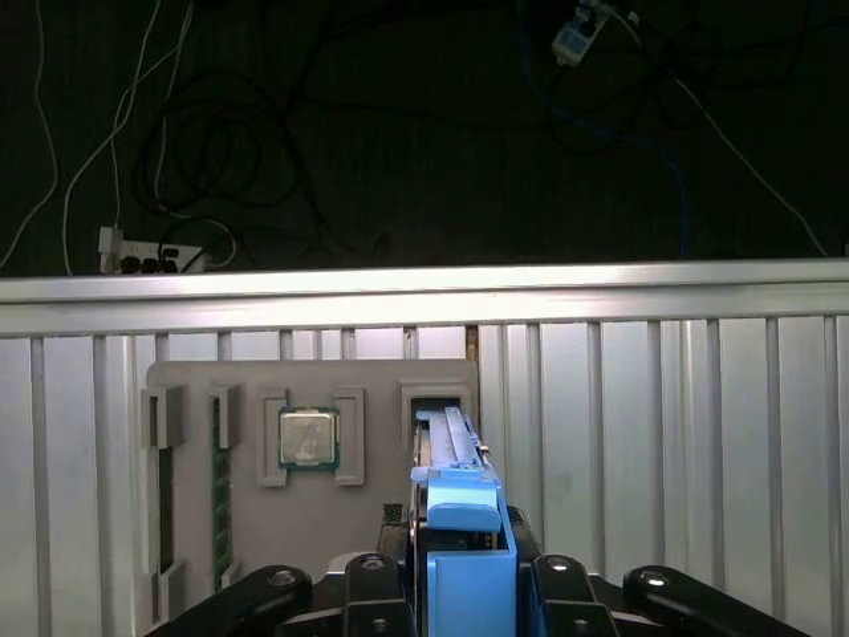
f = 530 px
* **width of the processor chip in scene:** 1.3 inches.
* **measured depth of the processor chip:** 12.5 inches.
